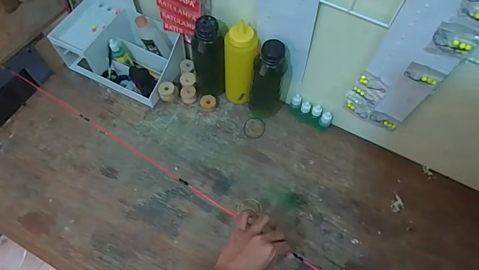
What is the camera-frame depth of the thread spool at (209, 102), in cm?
73.2
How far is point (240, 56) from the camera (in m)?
0.642
